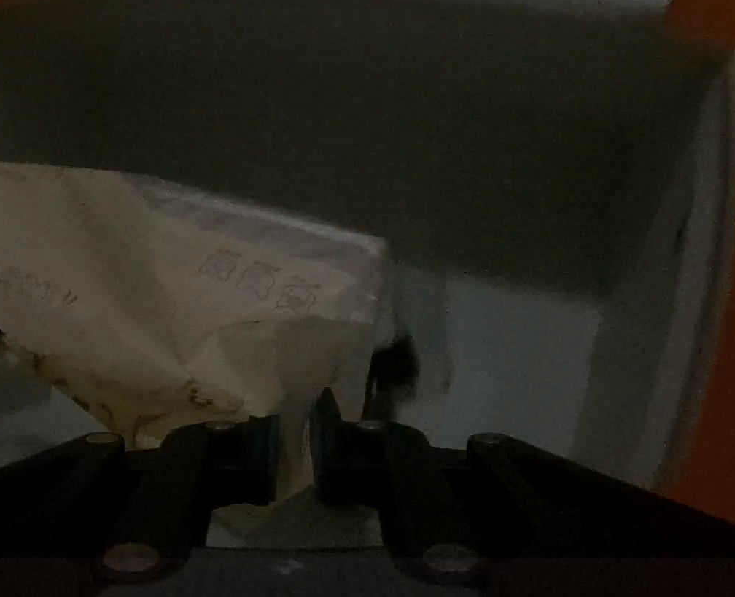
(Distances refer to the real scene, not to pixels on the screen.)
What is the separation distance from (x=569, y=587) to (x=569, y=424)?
0.269 m

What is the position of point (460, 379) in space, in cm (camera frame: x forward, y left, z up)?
(31.8, -5.6, -4.8)

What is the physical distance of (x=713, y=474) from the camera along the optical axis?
0.283 metres

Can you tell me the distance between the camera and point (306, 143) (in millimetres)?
335

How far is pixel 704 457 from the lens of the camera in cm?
28.5

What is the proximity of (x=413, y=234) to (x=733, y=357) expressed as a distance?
0.735ft

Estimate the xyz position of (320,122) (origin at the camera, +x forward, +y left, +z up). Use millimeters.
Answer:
(331, 29, 113)

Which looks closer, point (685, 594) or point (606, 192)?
point (685, 594)

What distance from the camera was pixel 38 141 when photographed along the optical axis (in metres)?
0.320

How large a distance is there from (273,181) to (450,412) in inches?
7.26

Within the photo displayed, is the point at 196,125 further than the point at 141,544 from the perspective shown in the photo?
Yes

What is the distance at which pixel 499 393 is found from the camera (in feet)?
1.025

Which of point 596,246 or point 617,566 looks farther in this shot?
point 596,246

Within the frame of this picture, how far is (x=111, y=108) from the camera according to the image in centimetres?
36.5

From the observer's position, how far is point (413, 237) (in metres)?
0.323

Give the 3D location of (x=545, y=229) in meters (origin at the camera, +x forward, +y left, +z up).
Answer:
(0.303, -0.105, 0.039)

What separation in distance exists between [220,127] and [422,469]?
0.321 metres

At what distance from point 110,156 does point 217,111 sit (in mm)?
98

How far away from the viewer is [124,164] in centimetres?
36.5

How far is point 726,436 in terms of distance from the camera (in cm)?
28.2

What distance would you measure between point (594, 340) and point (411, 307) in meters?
0.113
